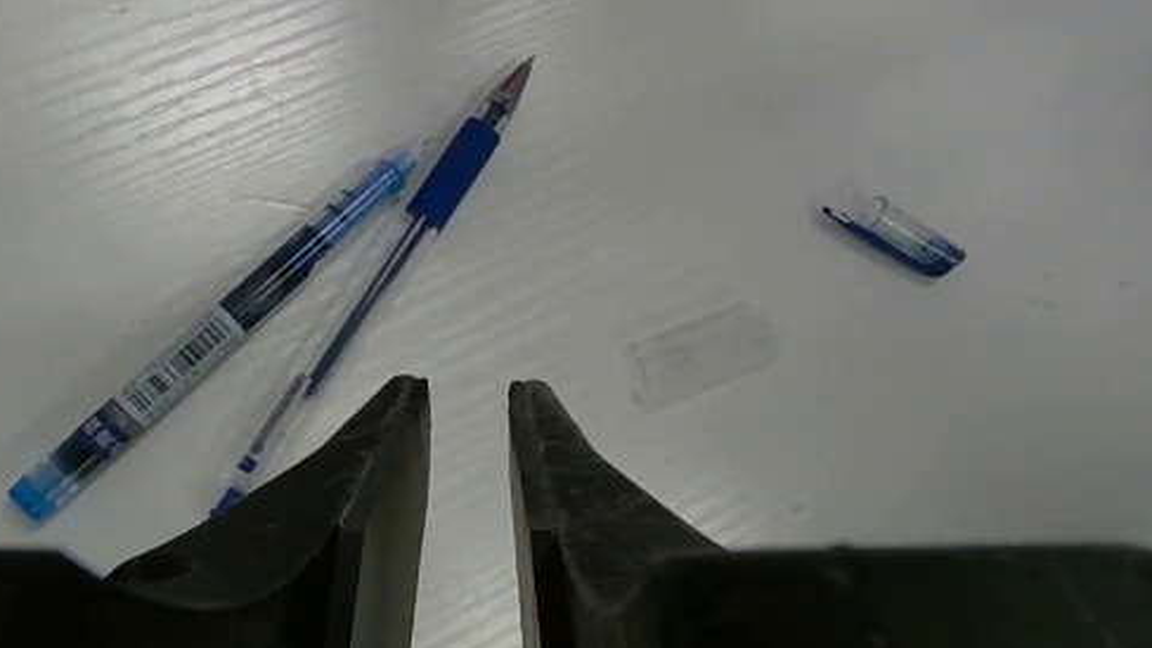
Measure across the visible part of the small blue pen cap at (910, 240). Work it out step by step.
Physical size ~ 4.0 cm
Edge pixels: (844, 201), (955, 268)
Size in the image = sqrt((955 - 844)**2 + (268 - 201)**2) = 130 px
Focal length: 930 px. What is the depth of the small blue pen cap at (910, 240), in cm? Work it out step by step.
Distance = focal length * physical size / size in the image = 930 * 4.0 / 130 = 28.6 cm
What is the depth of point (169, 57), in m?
0.213
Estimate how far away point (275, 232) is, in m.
0.216
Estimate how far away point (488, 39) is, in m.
0.241
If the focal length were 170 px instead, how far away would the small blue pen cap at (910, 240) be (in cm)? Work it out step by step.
Distance = focal length * physical size / size in the image = 170 * 4.0 / 130 = 5.2 cm
